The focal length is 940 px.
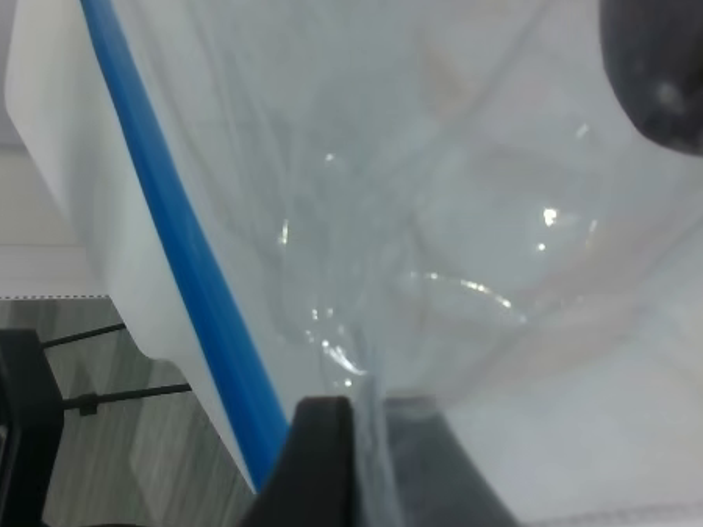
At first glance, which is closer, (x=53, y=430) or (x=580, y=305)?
(x=580, y=305)

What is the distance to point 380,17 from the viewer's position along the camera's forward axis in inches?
14.86

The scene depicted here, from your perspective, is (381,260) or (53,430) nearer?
(381,260)

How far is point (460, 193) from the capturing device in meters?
0.331

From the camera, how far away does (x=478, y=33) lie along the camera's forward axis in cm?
33.3

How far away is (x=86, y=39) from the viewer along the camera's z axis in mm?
701

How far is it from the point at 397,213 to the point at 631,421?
0.123m

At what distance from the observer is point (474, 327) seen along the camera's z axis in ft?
1.039

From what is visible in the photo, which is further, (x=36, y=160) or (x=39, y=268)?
(x=39, y=268)

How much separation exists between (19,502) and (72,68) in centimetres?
32.3

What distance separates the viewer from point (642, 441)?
0.265 metres

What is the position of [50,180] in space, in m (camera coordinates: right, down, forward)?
(-0.245, -0.067, 0.762)

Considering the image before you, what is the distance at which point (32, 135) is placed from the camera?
2.667ft

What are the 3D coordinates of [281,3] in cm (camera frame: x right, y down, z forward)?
(-3.2, -12.0, 43.2)

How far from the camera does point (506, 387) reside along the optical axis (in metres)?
0.304

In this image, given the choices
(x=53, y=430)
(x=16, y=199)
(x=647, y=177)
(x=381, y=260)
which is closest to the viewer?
(x=647, y=177)

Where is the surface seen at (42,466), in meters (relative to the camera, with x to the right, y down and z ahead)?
(-0.201, 0.132, 0.620)

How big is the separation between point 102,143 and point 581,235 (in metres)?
0.452

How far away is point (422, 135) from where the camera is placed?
1.148 ft

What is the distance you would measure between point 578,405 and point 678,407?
3.3 cm

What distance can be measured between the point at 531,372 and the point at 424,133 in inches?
4.01

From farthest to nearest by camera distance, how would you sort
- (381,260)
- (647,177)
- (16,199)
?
(16,199) → (381,260) → (647,177)

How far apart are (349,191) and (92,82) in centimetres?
37.2
